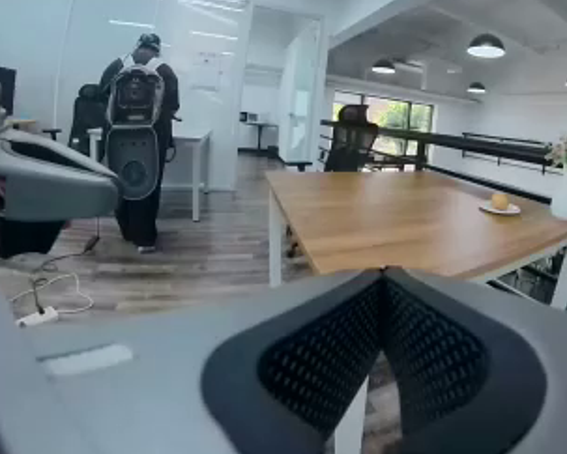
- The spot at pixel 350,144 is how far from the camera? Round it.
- 2.2 meters
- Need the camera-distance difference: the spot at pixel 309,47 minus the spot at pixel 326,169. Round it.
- 1.1 meters
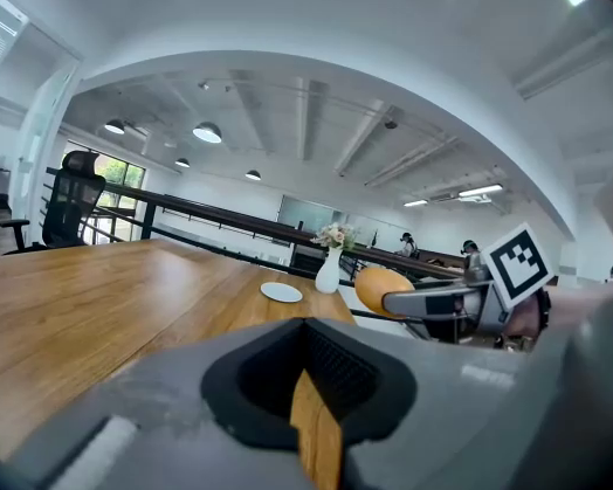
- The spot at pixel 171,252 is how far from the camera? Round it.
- 0.7 meters
